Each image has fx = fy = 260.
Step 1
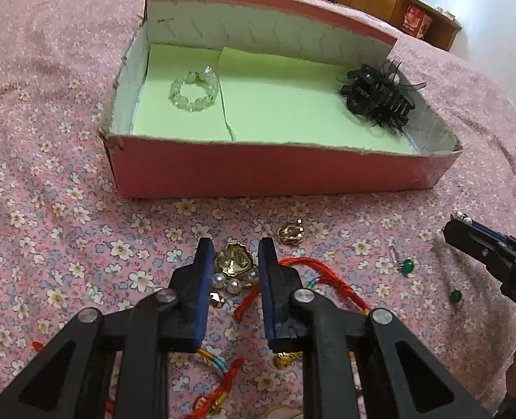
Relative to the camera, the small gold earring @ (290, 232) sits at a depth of 15 cm.
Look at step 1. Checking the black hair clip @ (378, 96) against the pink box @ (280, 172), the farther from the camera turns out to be the black hair clip.
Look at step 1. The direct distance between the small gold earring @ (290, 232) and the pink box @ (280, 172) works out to 4 cm.
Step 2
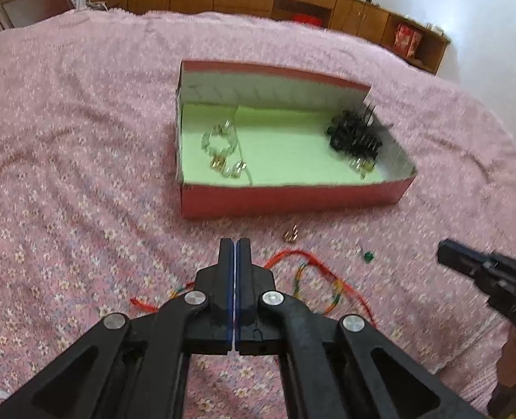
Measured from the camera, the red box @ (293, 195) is 23 cm away.
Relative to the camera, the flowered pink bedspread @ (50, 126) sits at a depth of 25 cm.
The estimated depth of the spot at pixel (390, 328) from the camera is 19 cm.
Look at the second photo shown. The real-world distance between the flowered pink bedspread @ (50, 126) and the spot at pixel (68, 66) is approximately 23 cm.
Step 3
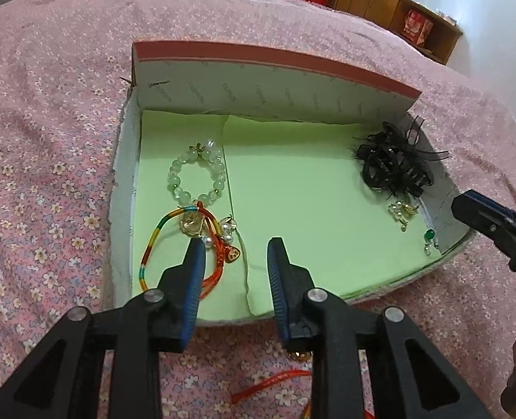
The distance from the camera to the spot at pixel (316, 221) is 19 cm.
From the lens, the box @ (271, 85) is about 19 cm away.
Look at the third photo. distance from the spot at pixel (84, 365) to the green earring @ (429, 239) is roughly 27 cm
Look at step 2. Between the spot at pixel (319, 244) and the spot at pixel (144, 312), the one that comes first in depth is the spot at pixel (144, 312).
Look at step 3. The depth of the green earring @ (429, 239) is 21 cm.
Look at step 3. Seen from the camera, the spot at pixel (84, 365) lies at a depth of 5 cm.
